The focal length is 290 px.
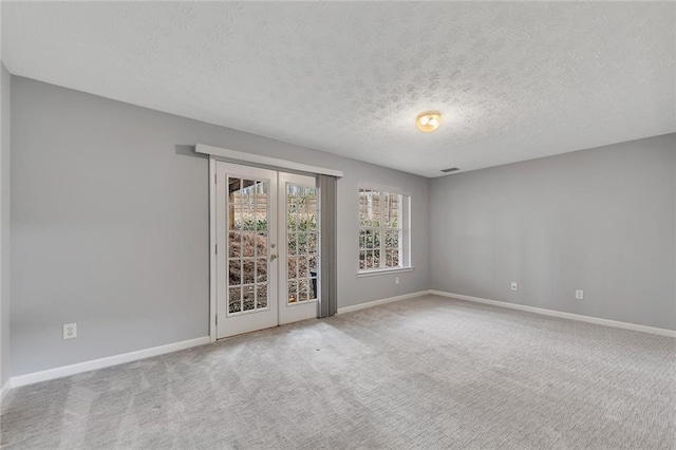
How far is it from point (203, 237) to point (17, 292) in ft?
4.80

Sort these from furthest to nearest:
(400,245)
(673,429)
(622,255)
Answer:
(400,245) > (622,255) > (673,429)

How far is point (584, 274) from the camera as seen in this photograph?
417 cm

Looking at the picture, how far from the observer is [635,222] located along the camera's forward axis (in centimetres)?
381

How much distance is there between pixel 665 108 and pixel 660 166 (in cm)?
115

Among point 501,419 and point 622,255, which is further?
point 622,255

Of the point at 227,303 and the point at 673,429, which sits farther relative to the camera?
the point at 227,303

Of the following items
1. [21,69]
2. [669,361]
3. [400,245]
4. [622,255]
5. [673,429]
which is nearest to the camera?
[673,429]

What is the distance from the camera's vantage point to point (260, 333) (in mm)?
3549

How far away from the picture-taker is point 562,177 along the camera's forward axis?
4406 millimetres

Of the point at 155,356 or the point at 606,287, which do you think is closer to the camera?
the point at 155,356

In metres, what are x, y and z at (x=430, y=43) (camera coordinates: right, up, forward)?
(0.62, 1.21, 1.92)

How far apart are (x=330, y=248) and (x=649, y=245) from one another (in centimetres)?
418

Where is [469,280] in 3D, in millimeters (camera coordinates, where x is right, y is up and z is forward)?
(2510, -1058, 5488)

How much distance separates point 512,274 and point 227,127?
16.3ft

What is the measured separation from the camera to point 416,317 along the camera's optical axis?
169 inches

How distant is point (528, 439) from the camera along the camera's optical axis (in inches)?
68.0

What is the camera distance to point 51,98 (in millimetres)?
2480

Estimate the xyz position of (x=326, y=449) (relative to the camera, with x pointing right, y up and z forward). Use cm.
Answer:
(-6, -128, 164)

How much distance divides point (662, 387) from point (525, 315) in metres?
2.16

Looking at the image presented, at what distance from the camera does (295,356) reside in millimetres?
2893

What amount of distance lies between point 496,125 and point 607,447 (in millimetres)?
2957

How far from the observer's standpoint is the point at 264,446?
1.67 m
